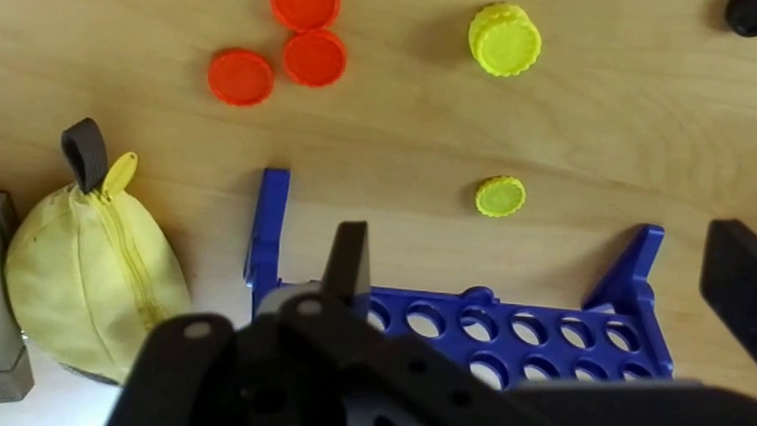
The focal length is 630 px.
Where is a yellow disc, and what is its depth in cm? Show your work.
Location: (500, 193)
Endpoints: (476, 196), (525, 196)
Size in the image = 525 − 476 = 49 px
True size ≈ 3.2 cm
Depth = focal length × true size / size in the image = 630 × 3.2 / 49 = 41.1 cm
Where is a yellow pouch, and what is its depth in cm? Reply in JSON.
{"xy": [94, 277], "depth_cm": 34.7}
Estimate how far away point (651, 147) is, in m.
0.392
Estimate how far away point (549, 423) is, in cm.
7.8
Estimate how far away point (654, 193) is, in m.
0.422
